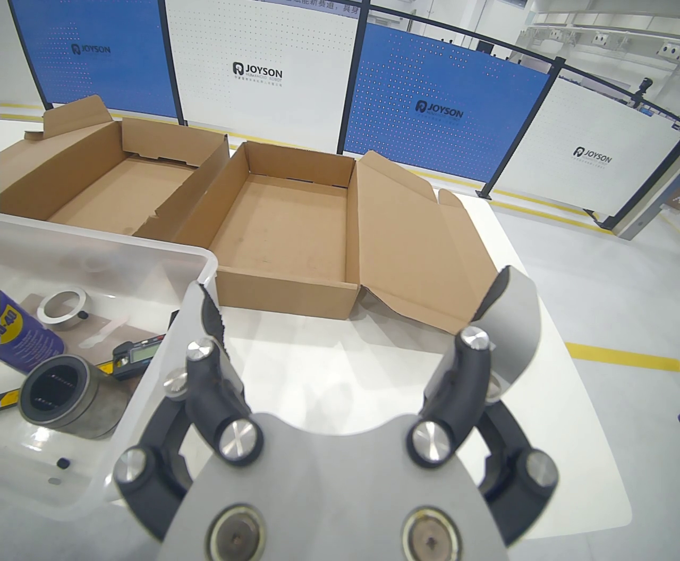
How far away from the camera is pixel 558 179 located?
226.4cm

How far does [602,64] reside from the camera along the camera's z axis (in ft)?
6.930

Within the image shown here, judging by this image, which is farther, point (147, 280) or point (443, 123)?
point (443, 123)

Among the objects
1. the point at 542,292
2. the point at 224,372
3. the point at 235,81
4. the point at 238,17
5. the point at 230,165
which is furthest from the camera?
the point at 235,81

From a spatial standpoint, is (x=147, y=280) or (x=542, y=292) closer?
(x=147, y=280)

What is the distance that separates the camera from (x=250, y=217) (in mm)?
419

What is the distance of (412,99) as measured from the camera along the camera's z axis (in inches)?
78.45

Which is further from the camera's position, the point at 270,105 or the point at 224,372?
the point at 270,105

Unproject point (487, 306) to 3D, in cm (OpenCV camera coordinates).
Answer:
(5.2, 1.2, 8.7)

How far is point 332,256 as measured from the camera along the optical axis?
15.35 inches

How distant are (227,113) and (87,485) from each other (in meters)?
2.700

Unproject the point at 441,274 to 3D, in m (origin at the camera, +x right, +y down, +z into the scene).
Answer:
(0.149, 0.006, 0.367)

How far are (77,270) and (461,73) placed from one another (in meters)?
2.462

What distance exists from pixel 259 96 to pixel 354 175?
7.179ft

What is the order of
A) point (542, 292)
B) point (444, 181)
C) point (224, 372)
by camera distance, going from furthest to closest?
point (444, 181) → point (542, 292) → point (224, 372)

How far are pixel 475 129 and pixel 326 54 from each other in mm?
1340

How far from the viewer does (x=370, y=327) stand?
32.1 cm

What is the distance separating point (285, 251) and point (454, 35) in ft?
7.858

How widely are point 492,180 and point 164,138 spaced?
267.0 centimetres

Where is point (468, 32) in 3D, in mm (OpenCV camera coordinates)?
(954, -1744, 1737)

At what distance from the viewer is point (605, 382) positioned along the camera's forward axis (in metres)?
1.214

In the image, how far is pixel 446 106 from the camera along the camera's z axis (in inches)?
78.42

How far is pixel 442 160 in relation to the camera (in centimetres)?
230.4
